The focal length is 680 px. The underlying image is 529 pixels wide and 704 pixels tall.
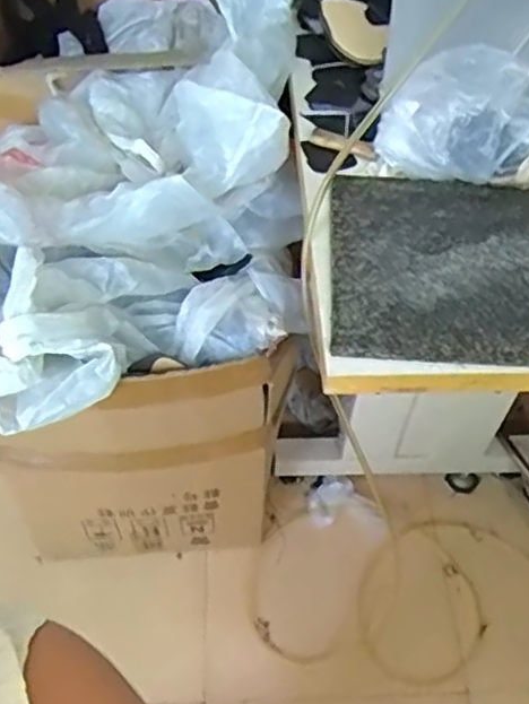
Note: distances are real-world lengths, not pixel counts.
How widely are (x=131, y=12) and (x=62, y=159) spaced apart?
838 millimetres

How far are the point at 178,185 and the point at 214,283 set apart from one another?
15.5 cm

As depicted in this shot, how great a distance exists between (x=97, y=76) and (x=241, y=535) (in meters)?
0.91

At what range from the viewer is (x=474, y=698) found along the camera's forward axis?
124.0 cm

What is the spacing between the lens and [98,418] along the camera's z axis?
1.03 metres

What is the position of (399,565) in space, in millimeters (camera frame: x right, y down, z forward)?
(272, 431, 1377)

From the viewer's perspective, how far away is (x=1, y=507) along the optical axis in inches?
57.59

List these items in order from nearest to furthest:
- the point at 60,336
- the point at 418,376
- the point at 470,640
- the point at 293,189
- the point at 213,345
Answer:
the point at 418,376 → the point at 60,336 → the point at 213,345 → the point at 293,189 → the point at 470,640

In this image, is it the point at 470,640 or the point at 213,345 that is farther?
the point at 470,640

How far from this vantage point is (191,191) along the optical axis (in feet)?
3.45

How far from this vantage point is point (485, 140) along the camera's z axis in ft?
3.00

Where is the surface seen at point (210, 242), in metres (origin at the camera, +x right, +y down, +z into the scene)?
(-0.091, -0.185, 1.156)

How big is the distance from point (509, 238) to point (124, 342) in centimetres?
55.8

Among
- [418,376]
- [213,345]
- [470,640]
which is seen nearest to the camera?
[418,376]

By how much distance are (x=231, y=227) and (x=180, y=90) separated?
235mm

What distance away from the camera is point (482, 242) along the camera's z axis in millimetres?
904

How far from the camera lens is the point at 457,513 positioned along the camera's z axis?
4.901 feet

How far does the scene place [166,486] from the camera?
1193 mm

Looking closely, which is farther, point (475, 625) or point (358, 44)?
point (475, 625)

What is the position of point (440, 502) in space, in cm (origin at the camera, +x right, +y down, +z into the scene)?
(38.5, 32.9, 149.6)

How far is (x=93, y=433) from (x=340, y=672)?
645mm

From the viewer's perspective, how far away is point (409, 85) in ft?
3.04

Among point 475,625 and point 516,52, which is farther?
point 475,625
